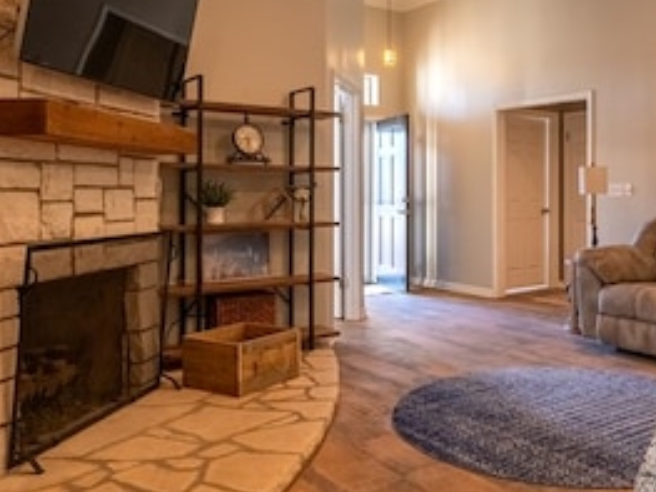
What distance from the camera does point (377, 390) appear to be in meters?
3.85

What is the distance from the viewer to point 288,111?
4.43 metres

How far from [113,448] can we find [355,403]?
1.20 metres

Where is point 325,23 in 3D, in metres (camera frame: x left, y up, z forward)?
(-0.01, 1.63, 4.86)

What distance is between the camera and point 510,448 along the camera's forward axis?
292 cm

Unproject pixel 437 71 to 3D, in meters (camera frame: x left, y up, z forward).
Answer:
(-1.32, 2.06, 7.62)

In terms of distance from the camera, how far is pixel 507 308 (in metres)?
6.32

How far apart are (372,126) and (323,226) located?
11.7 feet

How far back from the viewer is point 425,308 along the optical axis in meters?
6.46

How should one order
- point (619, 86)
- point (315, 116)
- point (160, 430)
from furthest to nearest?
point (619, 86) > point (315, 116) > point (160, 430)

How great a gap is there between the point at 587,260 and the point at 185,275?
2.72 m

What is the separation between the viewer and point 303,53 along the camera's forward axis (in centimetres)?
480

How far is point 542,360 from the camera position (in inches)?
171

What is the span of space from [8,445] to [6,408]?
0.14 meters

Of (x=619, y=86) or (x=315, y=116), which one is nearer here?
(x=315, y=116)

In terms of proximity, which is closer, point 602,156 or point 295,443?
point 295,443

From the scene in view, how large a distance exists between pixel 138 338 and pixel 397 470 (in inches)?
60.3

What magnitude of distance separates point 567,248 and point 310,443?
5.62 metres

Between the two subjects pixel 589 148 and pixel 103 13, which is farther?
pixel 589 148

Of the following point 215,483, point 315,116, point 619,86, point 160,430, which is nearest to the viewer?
point 215,483

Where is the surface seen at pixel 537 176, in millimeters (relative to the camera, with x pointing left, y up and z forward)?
(-2414, 798, 7263)

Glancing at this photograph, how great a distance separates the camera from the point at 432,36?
7.65 meters

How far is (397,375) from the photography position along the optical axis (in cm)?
413
